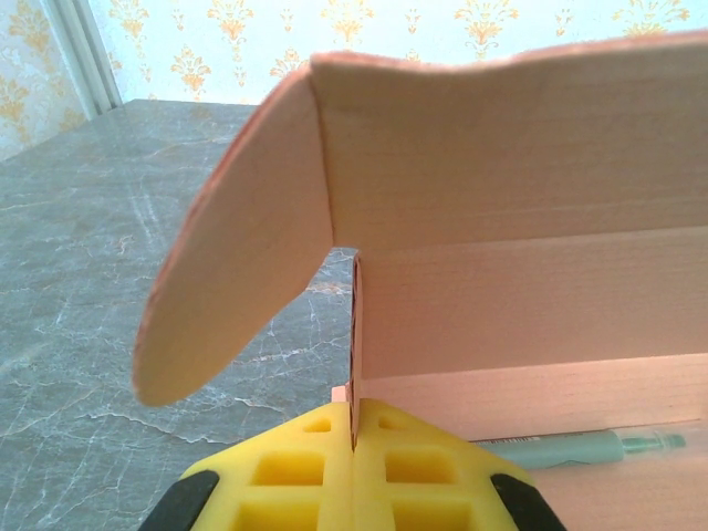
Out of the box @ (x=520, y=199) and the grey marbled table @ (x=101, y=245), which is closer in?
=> Pretty sure it's the box.
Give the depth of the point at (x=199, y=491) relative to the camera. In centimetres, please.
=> The camera is 5.9 cm from the point at (x=199, y=491).
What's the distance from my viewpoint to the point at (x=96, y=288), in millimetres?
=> Around 267 mm.
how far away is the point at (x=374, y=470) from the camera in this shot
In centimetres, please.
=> 6.5 cm or so.
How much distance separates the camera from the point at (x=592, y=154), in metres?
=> About 0.061 m from the camera.
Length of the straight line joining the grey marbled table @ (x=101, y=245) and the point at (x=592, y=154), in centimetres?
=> They're about 32.0 cm apart.
